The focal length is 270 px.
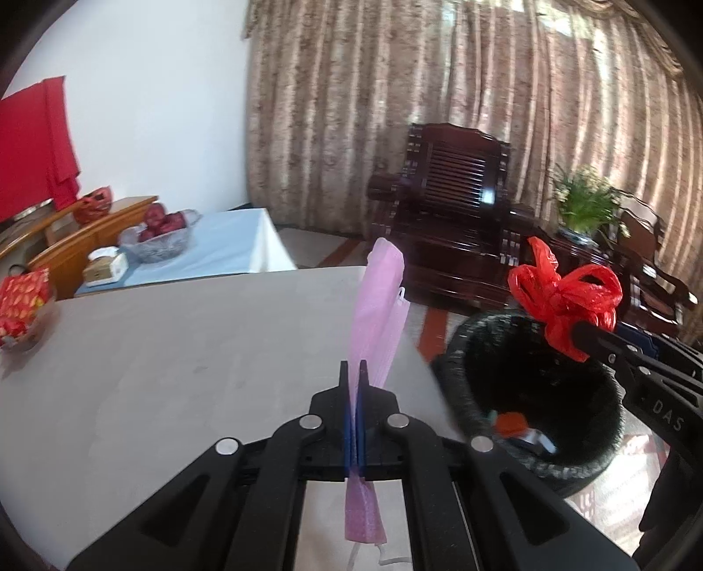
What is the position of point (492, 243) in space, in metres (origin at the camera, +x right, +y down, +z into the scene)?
(0.771, -0.303, 1.314)

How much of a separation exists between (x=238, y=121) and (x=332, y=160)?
3.515ft

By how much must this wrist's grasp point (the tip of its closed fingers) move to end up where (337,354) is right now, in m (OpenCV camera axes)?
(-0.020, 0.045, 0.253)

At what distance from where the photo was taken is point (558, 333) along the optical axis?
15.2cm

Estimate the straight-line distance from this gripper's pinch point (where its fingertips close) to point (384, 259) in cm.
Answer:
7.2

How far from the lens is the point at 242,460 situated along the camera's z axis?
63mm

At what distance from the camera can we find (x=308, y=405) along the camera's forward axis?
305 mm

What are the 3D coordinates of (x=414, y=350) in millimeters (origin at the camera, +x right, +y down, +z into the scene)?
(94, 78, 396)

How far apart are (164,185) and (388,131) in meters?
1.718

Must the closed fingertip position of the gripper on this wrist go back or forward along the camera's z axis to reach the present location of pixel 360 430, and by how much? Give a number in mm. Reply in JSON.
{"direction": "back", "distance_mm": 48}

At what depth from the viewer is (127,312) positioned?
1.353ft

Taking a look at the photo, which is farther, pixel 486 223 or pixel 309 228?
pixel 309 228

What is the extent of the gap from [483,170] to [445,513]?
1889 millimetres

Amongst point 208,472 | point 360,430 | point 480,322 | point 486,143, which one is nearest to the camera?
point 208,472

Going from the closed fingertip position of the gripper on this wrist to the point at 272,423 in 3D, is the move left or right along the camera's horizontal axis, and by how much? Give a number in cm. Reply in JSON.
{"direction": "left", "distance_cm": 9.2}

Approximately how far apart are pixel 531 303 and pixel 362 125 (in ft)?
6.682

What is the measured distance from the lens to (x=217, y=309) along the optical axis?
1.469ft

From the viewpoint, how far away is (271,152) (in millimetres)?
2015

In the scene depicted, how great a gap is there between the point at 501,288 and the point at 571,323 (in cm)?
118.5

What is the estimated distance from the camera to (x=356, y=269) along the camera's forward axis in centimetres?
60.7

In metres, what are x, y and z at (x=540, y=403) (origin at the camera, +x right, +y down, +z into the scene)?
(0.387, 0.215, 0.425)

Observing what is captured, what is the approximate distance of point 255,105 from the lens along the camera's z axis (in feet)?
6.210

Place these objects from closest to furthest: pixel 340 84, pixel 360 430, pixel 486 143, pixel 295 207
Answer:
1. pixel 360 430
2. pixel 486 143
3. pixel 340 84
4. pixel 295 207

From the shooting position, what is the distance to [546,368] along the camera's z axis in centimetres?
41.6

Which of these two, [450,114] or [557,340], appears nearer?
[557,340]

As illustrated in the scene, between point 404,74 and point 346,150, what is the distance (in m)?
0.778
